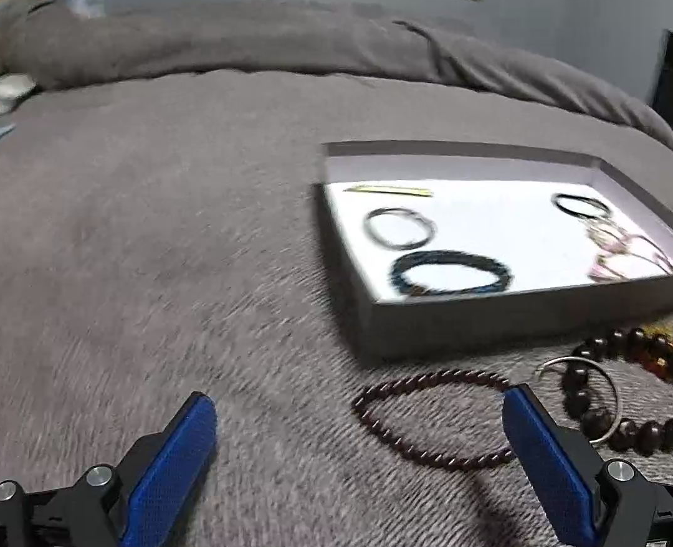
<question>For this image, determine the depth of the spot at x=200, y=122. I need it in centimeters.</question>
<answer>41.4 cm</answer>
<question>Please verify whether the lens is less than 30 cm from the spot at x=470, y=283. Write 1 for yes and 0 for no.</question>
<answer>1</answer>
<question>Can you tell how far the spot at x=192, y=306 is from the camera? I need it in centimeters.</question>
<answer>18.6 cm</answer>
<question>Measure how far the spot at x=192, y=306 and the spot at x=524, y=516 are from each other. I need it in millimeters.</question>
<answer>175 mm</answer>
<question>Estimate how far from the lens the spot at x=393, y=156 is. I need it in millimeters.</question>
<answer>302 mm</answer>
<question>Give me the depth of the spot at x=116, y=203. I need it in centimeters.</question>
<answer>26.6 cm</answer>
